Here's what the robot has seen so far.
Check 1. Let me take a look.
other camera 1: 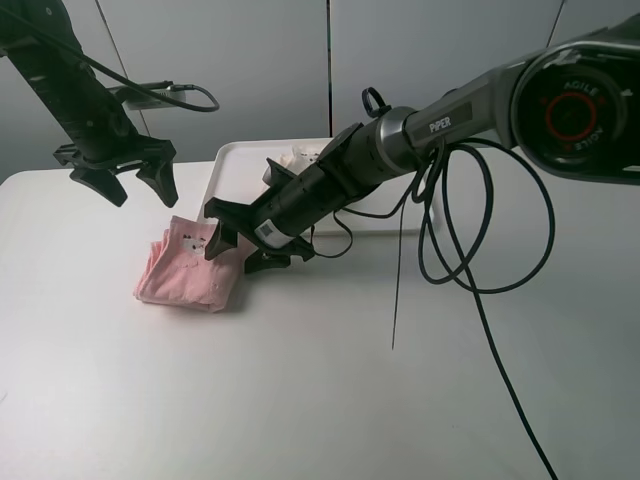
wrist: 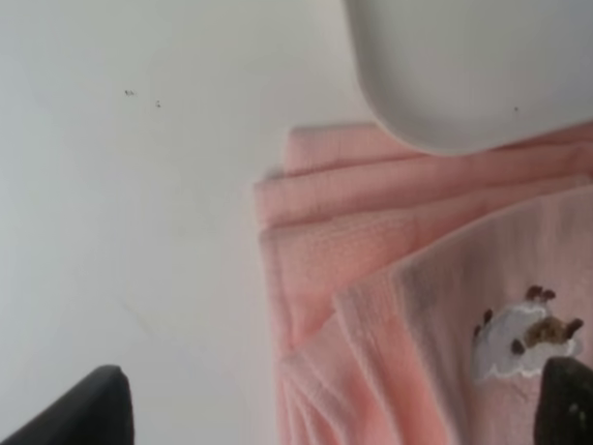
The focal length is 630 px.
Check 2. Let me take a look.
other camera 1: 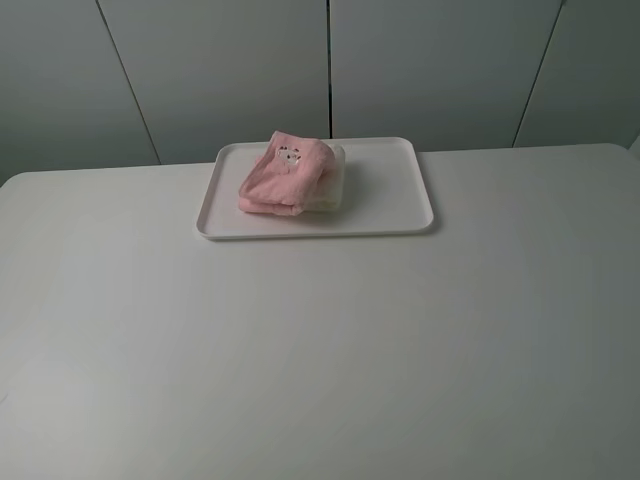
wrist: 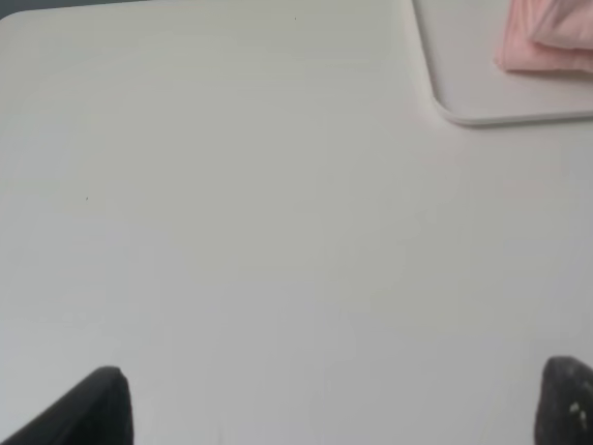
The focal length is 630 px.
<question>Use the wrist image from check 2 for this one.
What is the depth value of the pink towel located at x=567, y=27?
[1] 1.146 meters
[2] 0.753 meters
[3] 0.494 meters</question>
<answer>3</answer>
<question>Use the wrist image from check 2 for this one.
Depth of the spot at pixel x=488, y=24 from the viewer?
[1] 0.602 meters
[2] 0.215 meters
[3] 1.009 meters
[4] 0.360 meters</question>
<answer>1</answer>
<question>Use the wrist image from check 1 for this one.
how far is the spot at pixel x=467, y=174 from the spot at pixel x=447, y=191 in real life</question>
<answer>0.009 meters.</answer>
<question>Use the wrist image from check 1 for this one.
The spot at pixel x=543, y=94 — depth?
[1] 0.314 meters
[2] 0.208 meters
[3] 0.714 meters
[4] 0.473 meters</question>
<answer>2</answer>
